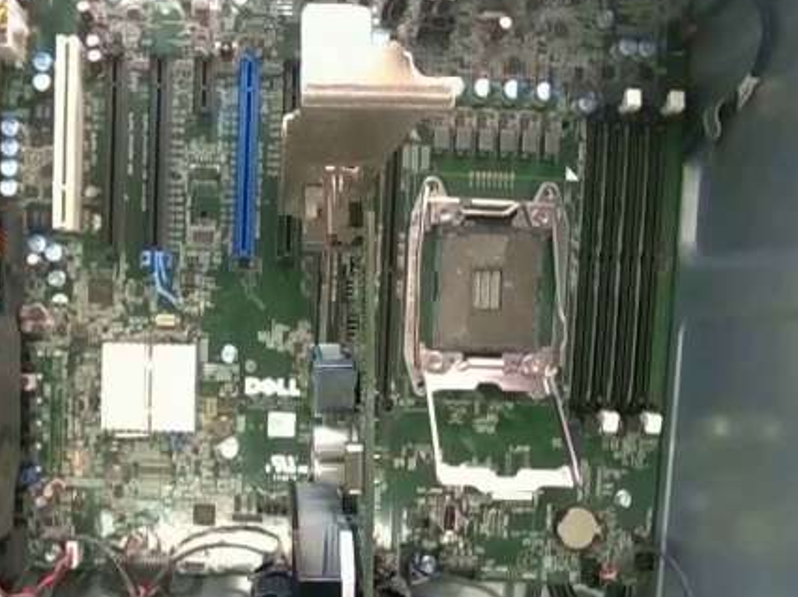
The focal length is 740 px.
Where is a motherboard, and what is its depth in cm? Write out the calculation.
Position in the image: (439, 350)
Opposite edges: (27, 245), (671, 266)
Apparent size = sqrt((671 - 27)^2 + (266 - 245)^2) = 644 px
True size: about 30.3 cm
Depth = focal length * true size / apparent size = 740 * 30.3 / 644 = 34.8 cm
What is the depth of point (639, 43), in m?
0.337
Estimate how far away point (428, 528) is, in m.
0.358
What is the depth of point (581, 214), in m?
0.349
